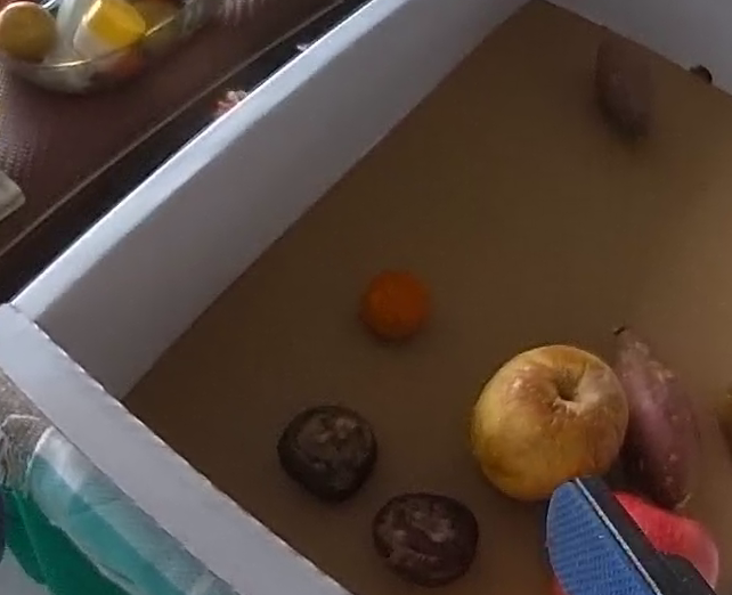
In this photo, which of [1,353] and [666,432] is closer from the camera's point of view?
[1,353]

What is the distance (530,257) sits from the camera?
36.6 centimetres

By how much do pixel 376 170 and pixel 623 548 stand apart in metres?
0.32

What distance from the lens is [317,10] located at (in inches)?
26.37

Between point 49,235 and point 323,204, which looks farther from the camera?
point 49,235

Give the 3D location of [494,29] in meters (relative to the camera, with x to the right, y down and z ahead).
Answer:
(0.095, -0.189, 0.470)

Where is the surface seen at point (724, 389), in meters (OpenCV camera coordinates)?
(0.188, 0.048, 0.331)

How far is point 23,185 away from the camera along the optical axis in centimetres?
48.4

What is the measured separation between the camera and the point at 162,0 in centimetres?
53.0

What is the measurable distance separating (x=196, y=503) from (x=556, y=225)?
10.31 inches

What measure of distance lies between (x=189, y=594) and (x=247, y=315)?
135mm

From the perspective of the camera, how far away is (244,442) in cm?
30.3

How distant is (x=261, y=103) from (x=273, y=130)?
1.5 cm

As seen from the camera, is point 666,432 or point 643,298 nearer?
point 666,432

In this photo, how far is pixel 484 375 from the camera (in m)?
0.33

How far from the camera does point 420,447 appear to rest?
307 millimetres

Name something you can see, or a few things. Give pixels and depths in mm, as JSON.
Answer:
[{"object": "white-walled cardboard box", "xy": [98, 269], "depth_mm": 242}, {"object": "yellow apple", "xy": [549, 423], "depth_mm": 262}, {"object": "fruit bowl", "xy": [98, 7], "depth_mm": 467}]

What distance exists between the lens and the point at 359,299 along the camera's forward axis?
0.35 meters
